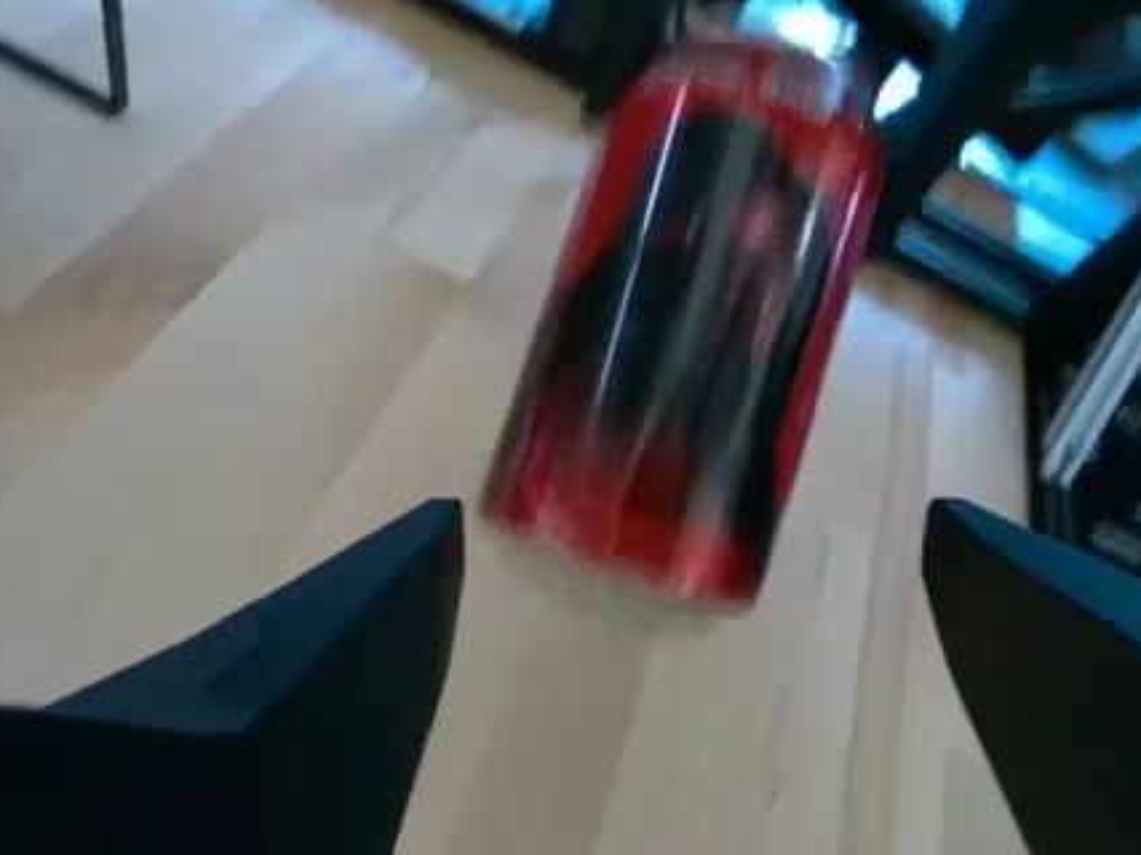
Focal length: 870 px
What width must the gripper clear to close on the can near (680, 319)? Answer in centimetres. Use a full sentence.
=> The true width of the can near (680, 319) is 5.9cm.
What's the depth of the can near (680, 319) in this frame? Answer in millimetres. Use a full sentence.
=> The distance between the lens and the can near (680, 319) is 166mm.
